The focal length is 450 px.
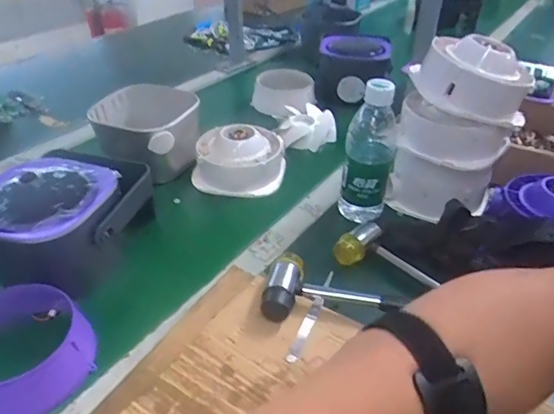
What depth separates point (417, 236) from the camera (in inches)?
22.77

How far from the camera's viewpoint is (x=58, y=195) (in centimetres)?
49.2

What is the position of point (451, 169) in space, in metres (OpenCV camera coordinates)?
(0.217, -0.046, 0.565)

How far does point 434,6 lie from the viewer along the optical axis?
0.816 metres

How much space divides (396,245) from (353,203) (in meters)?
0.083

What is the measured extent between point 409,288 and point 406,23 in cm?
128.6

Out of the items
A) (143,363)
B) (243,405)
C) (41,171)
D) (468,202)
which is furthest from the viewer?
(468,202)

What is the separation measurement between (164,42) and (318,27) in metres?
0.447

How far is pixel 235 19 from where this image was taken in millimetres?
1032

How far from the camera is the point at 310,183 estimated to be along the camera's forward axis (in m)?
0.810

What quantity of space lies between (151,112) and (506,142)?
518 mm

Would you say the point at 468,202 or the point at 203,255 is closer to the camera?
the point at 468,202

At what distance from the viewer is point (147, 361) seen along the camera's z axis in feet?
1.423

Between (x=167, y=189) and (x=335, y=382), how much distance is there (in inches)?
20.46

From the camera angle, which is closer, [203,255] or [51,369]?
[51,369]

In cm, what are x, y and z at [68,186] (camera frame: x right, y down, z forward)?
(-23.2, -2.3, 50.5)

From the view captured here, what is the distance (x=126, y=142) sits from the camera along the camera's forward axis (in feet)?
2.123

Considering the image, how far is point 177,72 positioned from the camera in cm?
124.4

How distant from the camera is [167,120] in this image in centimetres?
70.2

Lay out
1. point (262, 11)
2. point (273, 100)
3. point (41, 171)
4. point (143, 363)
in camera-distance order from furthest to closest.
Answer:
point (262, 11), point (273, 100), point (41, 171), point (143, 363)

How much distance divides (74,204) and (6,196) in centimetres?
7.5

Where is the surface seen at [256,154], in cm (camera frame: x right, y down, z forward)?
(-3.1, -7.8, 67.9)

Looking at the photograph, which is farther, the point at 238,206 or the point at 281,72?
the point at 281,72
